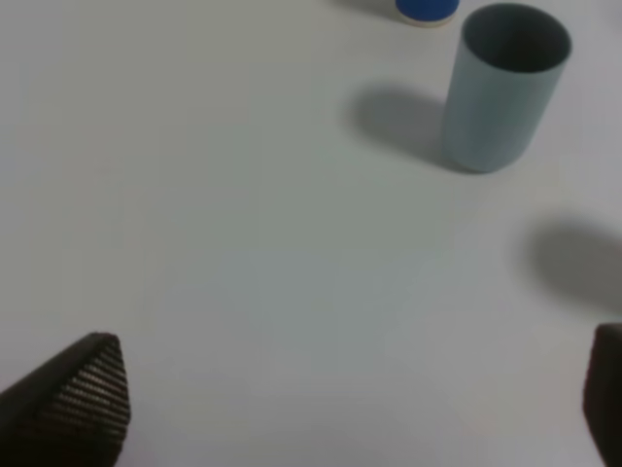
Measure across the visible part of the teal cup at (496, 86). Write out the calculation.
Actual size ≈ 6.7 cm
Endpoints: (454, 67), (545, 108)
Size in the image = √((545 − 454)² + (108 − 67)²) = 100 px
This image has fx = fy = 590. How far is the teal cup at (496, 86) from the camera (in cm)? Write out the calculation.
Distance = focal length × actual size / size in the image = 590 × 6.7 / 100 = 39.5 cm
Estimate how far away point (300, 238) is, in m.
0.409
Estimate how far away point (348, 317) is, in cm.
37.8
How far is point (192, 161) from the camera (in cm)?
44.5
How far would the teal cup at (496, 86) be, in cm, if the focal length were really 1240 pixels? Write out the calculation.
Distance = focal length × actual size / size in the image = 1240 × 6.7 / 100 = 83.1 cm
